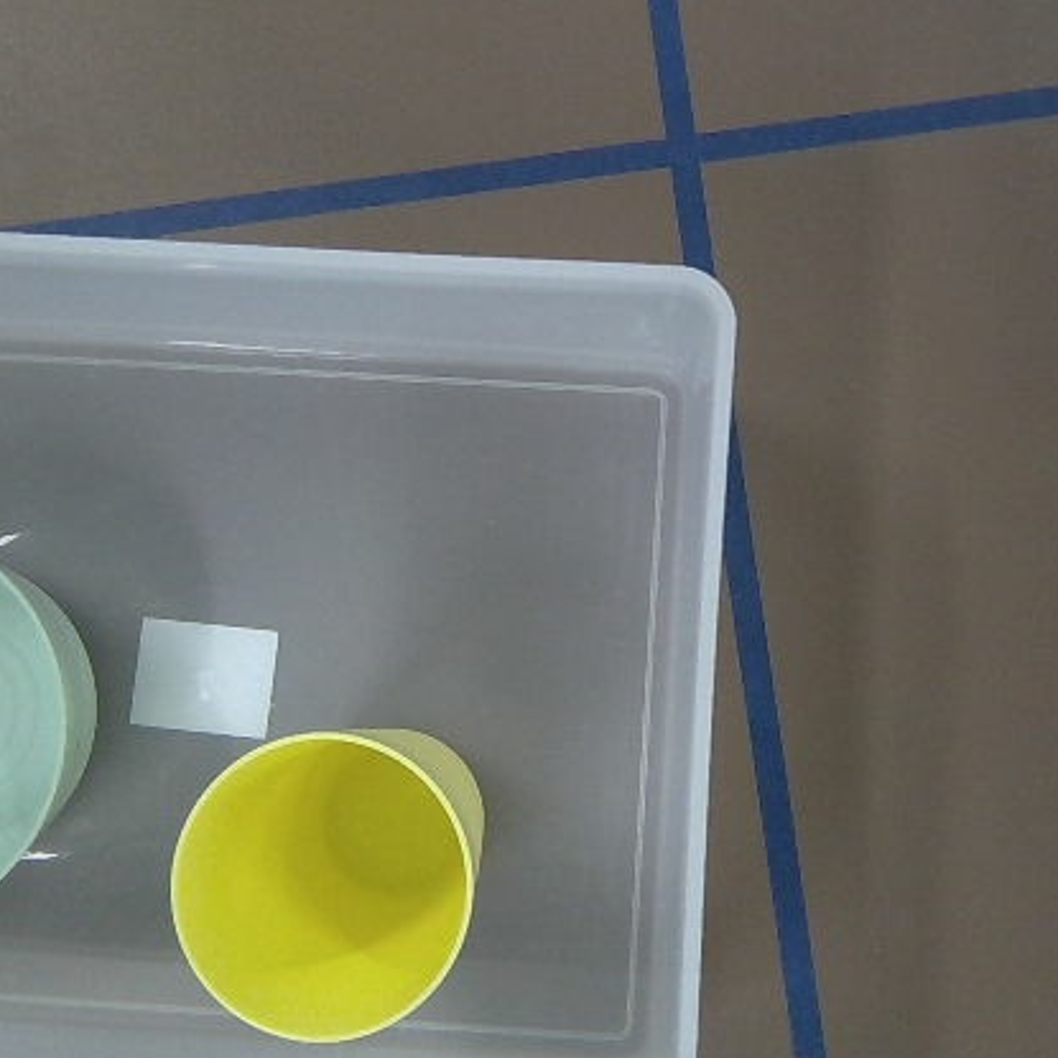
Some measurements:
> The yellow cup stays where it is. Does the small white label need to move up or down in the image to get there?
Down
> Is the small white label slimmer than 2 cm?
No
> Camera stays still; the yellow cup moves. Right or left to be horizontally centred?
Right
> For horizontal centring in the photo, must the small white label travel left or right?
Right
